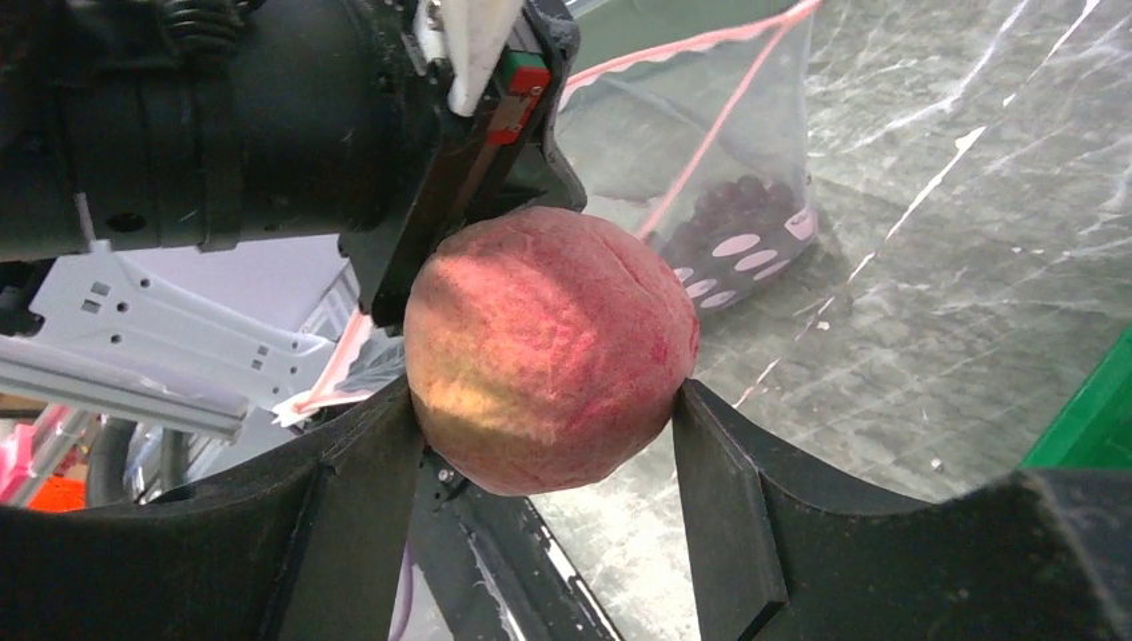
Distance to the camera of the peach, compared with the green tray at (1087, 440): closer.
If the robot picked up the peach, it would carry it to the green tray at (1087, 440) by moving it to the right in the frame.
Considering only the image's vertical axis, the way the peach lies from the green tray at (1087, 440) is up.
